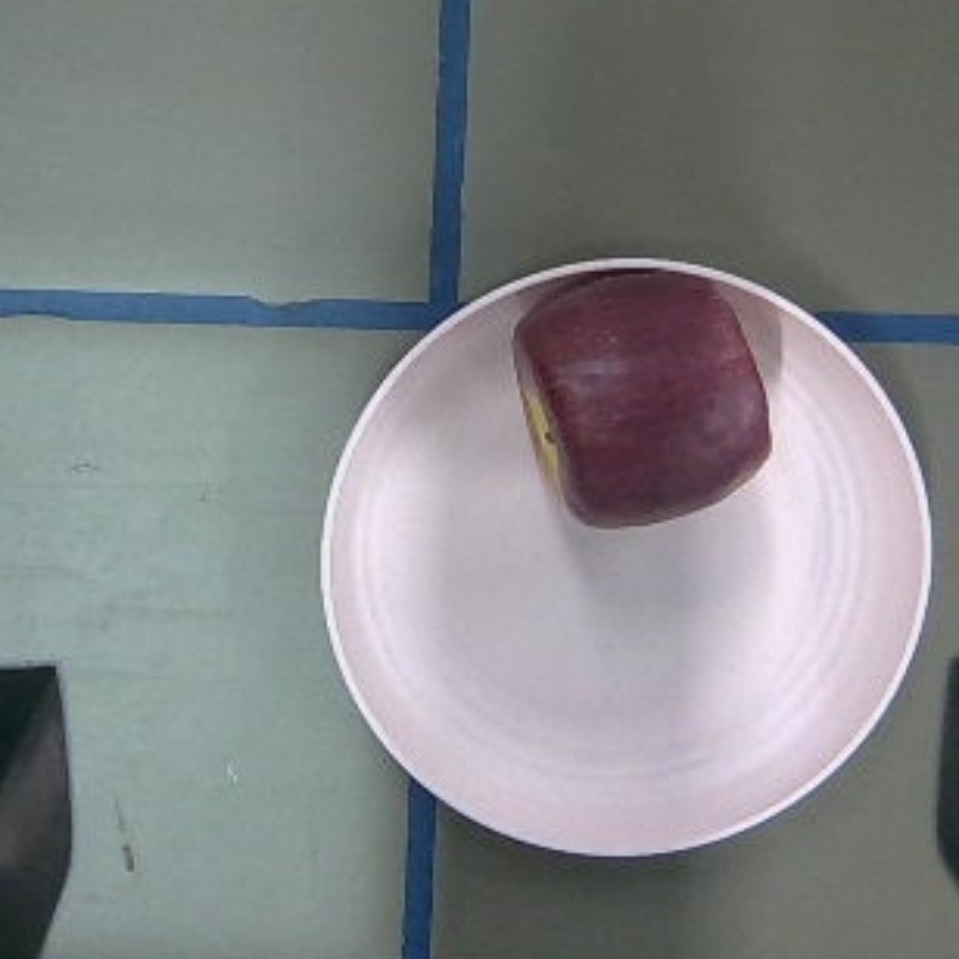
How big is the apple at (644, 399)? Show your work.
True size ≈ 7.4 cm
Edge pixels: (613, 274), (674, 516)
Size in the image = sqrt((674 - 613)^2 + (516 - 274)^2) = 250 px
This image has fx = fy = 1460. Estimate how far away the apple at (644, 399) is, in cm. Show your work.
Distance from the camera = focal length * true size / size in the image = 1460 * 7.4 / 250 = 43.2 cm
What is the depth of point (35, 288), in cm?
48.5
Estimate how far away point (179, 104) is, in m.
0.478
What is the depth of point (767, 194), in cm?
48.5
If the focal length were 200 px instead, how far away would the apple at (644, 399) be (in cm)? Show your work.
Distance from the camera = focal length * true size / size in the image = 200 * 7.4 / 250 = 5.9 cm
